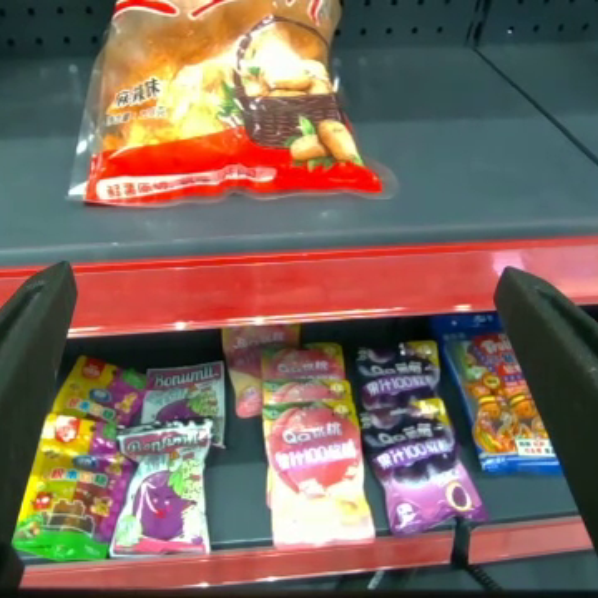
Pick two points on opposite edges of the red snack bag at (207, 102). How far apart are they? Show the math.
Physical size ≈ 15.0 cm
Opposite edges: (88, 102), (338, 102)
Size in the image = 338 - 88 = 250 px
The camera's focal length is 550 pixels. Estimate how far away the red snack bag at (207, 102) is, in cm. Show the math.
Depth = focal length × physical size / size in the image = 550 × 15.0 / 250 = 33.0 cm
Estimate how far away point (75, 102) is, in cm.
43.3
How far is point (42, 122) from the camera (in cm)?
40.9
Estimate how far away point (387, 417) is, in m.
0.695
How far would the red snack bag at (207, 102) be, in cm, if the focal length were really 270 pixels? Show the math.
Depth = focal length × physical size / size in the image = 270 × 15.0 / 250 = 16.2 cm
